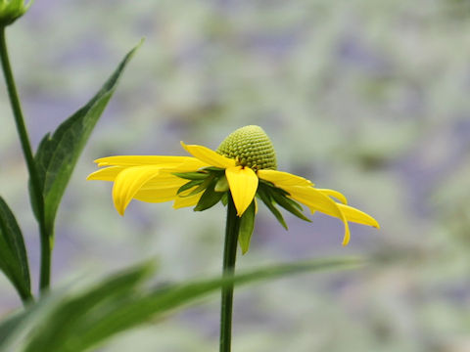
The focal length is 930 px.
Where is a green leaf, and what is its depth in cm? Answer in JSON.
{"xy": [70, 146], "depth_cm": 29.0}
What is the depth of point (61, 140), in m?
0.293
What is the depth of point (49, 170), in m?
0.296
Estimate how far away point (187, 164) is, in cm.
28.7
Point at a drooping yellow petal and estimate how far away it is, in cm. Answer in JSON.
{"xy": [141, 160], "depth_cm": 28.5}
